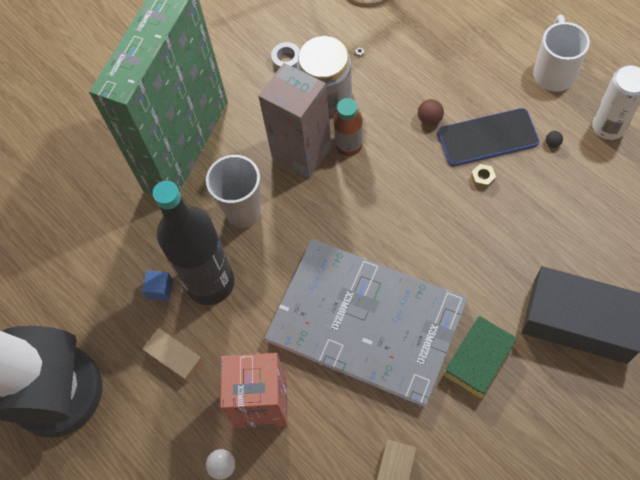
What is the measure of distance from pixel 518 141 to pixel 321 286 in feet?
1.312

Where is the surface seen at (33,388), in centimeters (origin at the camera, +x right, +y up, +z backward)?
(-37.0, -19.2, -107.5)

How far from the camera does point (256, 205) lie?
1.254m

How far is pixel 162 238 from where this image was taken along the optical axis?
1.080 m

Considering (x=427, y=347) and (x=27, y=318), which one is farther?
(x=27, y=318)

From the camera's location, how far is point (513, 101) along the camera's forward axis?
4.498 feet

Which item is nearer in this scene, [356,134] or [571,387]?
[571,387]

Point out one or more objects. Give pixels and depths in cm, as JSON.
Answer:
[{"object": "jar", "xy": [328, 67], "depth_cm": 128.3}, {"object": "sponge", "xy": [480, 356], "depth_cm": 117.0}]

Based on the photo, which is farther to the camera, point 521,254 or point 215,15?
point 215,15

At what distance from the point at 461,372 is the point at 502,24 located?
63.0 centimetres

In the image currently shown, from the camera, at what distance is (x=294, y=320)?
1.214 m

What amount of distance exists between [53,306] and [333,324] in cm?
43.1

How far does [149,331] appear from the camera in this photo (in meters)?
1.245

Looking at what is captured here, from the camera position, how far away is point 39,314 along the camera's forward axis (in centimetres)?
126.6

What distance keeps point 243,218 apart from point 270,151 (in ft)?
0.436

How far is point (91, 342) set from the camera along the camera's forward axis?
1.243 metres

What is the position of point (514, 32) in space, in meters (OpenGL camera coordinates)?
(0.333, 0.355, -1.426)

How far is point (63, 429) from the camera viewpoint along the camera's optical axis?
3.808ft
